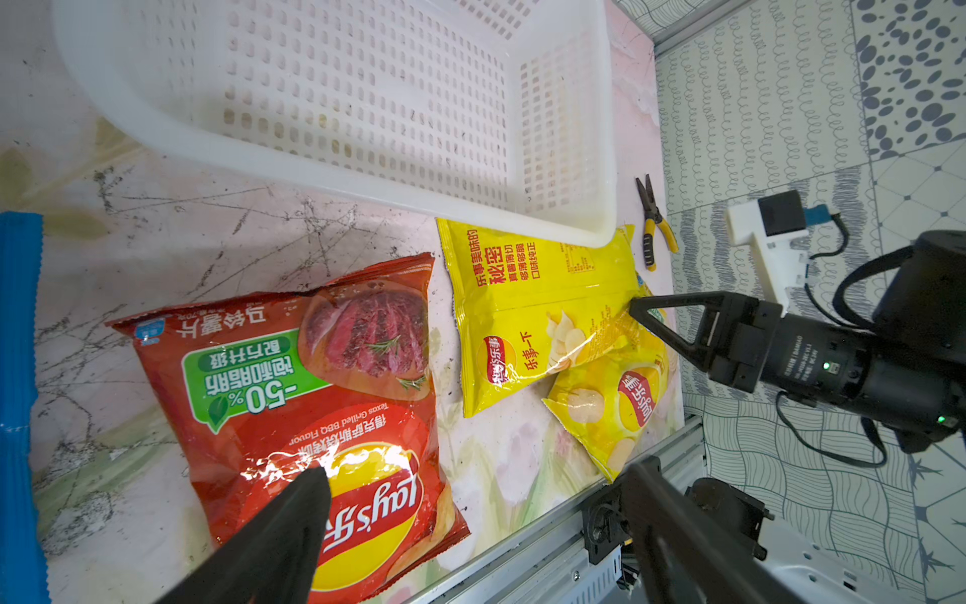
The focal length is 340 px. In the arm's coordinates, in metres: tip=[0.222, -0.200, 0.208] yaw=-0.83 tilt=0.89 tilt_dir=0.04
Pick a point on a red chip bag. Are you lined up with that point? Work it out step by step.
Red chip bag: pixel (290, 380)
Spot straight below the gripper: (343, 424)
Error right in the picture ≈ -0.027 m
Error up in the picture ≈ 0.024 m
Picture right, in the arm's axes = (cos(yaw), sin(yaw)) = (cos(-0.83), sin(-0.83)) = (0.675, -0.738)
Picture up, in the arm's axes = (-sin(yaw), cos(yaw)) = (0.738, 0.675)
Move = error right × picture right + error up × picture up = -0.027 × (0.675, -0.738) + 0.024 × (0.738, 0.675) = (-0.001, 0.036) m
Target = tip + move = (0.222, -0.200) + (-0.001, 0.036) = (0.221, -0.164) m
Length of the move = √((-0.001)² + 0.036²) = 0.036 m
Lined up (within 0.02 m)? 0.036 ≥ 0.02, so no
